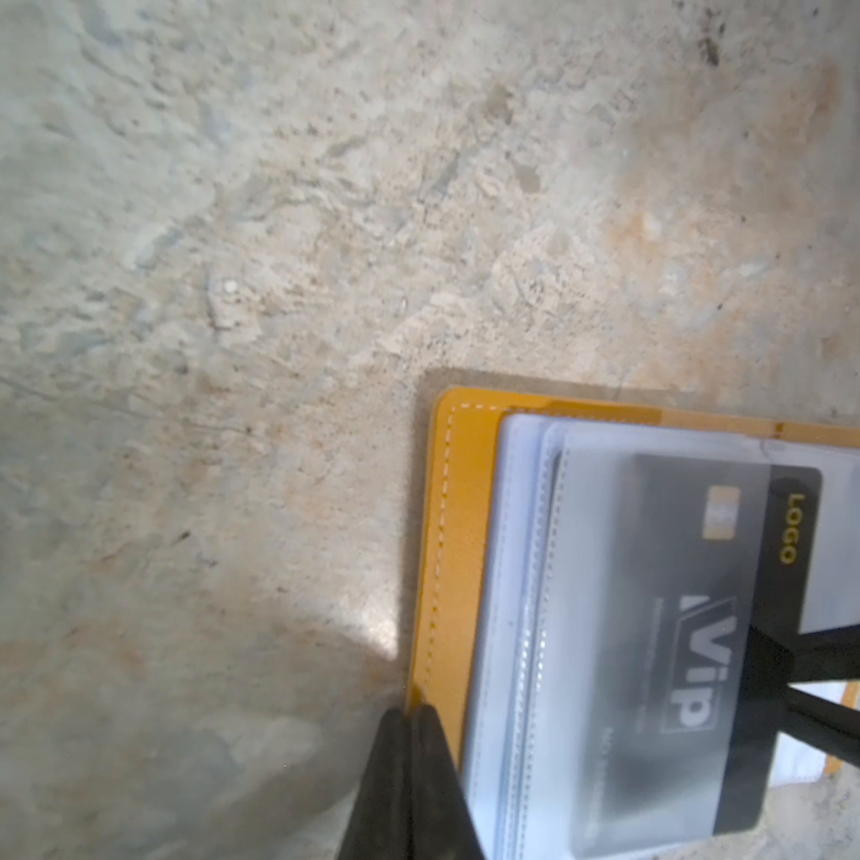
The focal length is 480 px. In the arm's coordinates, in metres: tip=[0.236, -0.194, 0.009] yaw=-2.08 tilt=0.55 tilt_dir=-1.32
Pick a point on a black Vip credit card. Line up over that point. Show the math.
Black Vip credit card: pixel (716, 524)
Where the gripper would land: (413, 724)
Offset right in the image ≈ 0.066 m
Offset up in the image ≈ 0.034 m
Image right, in the arm's axes = (cos(yaw), sin(yaw)) = (cos(-2.08), sin(-2.08)) = (-0.487, -0.873)
Image up, in the arm's axes = (-sin(yaw), cos(yaw)) = (0.873, -0.487)
Move = offset right · image right + offset up · image up = 0.066 · (-0.487, -0.873) + 0.034 · (0.873, -0.487) = (-0.002, -0.074) m
New position = tip + move = (0.236, -0.194) + (-0.002, -0.074) = (0.234, -0.268) m
Distance to move = √((-0.002)² + (-0.074)²) = 0.074 m
Lined up already (within 0.02 m)? 0.074 ≥ 0.02, so no
